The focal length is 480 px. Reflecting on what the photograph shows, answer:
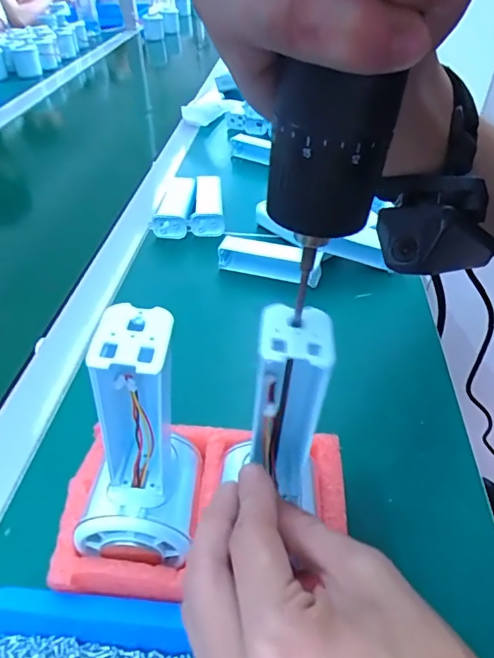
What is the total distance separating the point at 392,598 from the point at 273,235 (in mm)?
437

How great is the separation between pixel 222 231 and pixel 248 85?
41.8 centimetres

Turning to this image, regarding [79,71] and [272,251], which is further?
[79,71]

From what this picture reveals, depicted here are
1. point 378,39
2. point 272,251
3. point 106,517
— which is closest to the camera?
point 378,39

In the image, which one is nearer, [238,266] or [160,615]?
[160,615]

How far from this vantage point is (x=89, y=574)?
8.89 inches

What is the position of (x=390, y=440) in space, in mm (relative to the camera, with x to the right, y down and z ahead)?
(94, 74, 316)

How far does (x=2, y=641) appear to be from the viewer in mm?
231

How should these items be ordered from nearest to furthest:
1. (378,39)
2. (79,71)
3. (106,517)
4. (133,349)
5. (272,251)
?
(378,39)
(133,349)
(106,517)
(272,251)
(79,71)

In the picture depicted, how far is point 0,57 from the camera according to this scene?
44.29 inches

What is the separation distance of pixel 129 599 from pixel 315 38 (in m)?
0.243

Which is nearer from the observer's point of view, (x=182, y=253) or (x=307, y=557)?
(x=307, y=557)

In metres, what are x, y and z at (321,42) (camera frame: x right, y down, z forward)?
(0.015, -0.059, 0.099)

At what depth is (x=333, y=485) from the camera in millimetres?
259

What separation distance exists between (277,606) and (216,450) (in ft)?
0.465

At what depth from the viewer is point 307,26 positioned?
0.098 m

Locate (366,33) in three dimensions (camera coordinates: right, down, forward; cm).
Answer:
(2.4, -6.0, 9.7)

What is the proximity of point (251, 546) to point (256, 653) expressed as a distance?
0.032 meters

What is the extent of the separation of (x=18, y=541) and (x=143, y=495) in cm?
14.1

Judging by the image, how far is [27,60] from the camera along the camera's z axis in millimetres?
1146

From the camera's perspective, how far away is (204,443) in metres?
0.282

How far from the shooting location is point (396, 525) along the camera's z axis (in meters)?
0.287

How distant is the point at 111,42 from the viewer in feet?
5.320
